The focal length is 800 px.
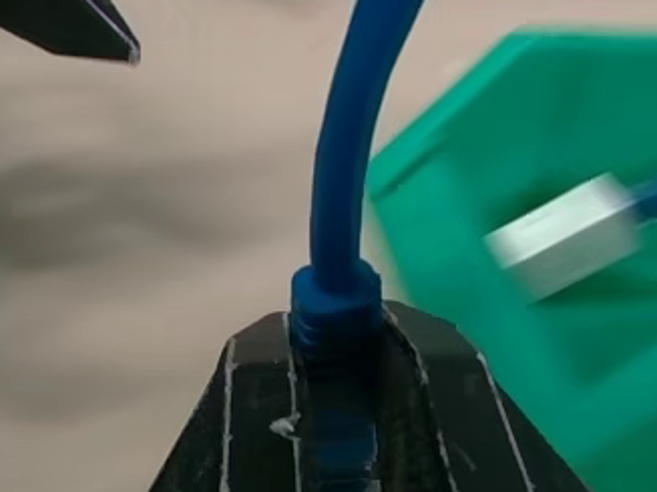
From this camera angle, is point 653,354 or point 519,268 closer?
point 653,354

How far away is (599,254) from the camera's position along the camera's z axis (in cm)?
22.0

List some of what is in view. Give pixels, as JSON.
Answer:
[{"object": "cable", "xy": [334, 312]}]

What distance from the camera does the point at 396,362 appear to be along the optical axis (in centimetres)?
8.4

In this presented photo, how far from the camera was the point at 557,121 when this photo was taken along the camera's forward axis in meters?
0.22

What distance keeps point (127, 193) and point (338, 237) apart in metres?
0.18

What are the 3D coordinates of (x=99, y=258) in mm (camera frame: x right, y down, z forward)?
(-67, 4, 227)

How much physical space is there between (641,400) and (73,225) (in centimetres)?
16.5

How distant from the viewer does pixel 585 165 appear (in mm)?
228

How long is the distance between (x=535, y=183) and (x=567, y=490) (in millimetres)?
172

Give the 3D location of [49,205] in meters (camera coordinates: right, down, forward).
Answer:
(-0.088, -0.013, 0.243)

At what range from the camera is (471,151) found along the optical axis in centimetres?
22.0

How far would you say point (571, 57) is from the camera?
214 millimetres

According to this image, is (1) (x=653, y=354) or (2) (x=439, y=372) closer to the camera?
(2) (x=439, y=372)

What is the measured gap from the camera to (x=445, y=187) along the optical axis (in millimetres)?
207

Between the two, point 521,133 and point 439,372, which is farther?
point 521,133

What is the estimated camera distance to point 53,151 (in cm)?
26.5

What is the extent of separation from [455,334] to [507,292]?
9.9 centimetres
